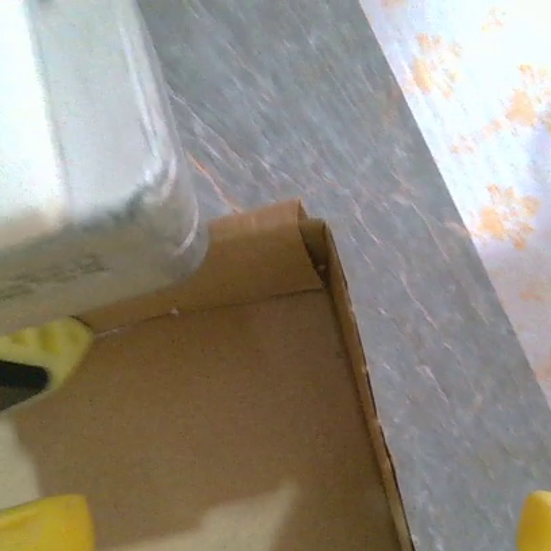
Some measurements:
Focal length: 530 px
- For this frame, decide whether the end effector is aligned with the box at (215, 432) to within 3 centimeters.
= No
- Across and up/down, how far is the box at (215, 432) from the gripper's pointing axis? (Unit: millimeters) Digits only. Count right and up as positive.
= (-28, -32)
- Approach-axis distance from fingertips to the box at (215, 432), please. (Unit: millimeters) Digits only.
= 65
